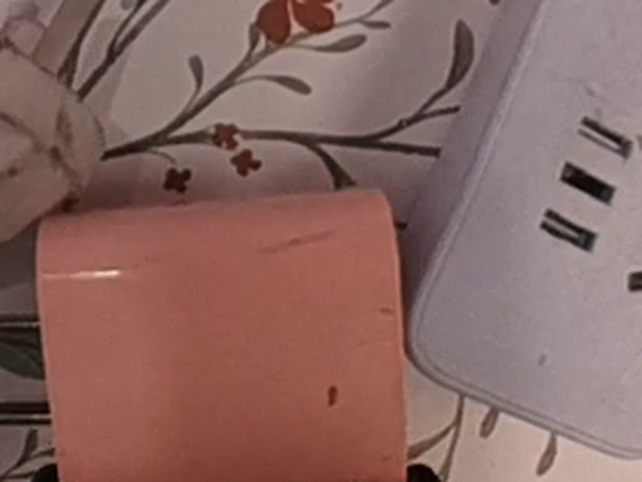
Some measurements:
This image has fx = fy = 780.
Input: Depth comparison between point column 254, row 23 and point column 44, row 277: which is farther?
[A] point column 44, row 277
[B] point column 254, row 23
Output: B
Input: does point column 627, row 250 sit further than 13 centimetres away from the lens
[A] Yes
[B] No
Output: B
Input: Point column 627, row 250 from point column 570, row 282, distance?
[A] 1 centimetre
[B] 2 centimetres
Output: A
